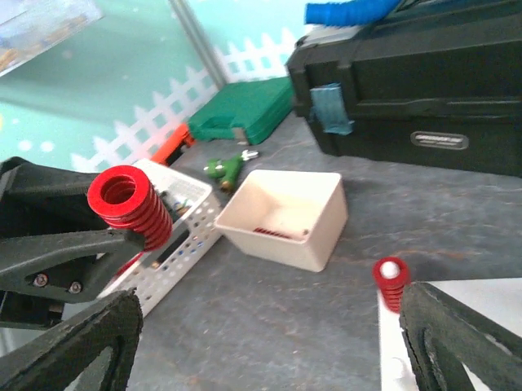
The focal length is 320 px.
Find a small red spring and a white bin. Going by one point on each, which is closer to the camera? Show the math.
Small red spring: at (391, 281), depth: about 26.5 cm
White bin: at (285, 216), depth: about 46.7 cm
Compare the depths: 26.5 < 46.7
Closer to the camera: small red spring
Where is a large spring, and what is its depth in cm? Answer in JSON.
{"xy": [126, 203], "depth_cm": 14.9}
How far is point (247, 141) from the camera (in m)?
0.66
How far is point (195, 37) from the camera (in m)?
0.79
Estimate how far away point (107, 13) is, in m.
0.65
